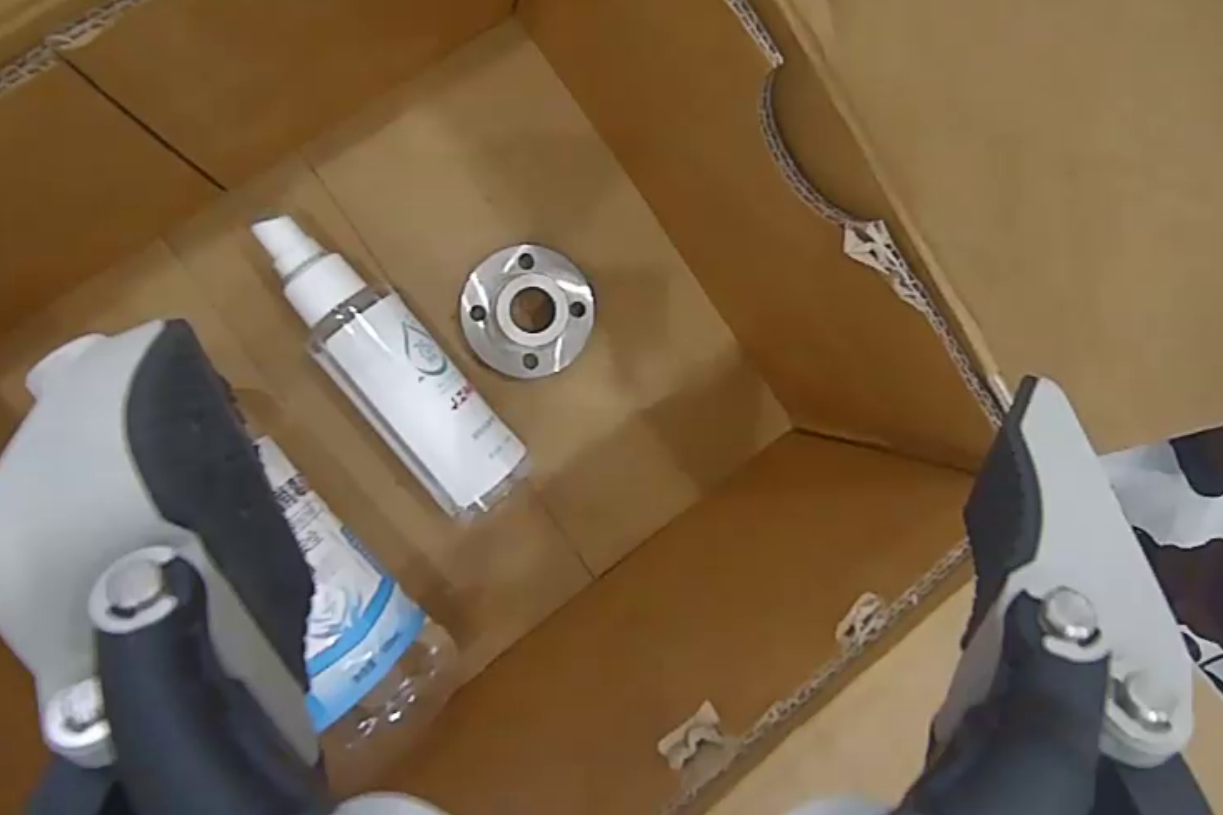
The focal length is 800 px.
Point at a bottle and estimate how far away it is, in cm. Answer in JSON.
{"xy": [360, 625], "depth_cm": 27.0}
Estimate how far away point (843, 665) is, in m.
0.21
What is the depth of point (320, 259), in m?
0.30
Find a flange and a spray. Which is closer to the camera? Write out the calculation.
Flange: at (529, 309), depth ≈ 33.5 cm
Spray: at (402, 394), depth ≈ 29.8 cm
Depths: 29.8 < 33.5
Closer: spray
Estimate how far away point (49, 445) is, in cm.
8.1
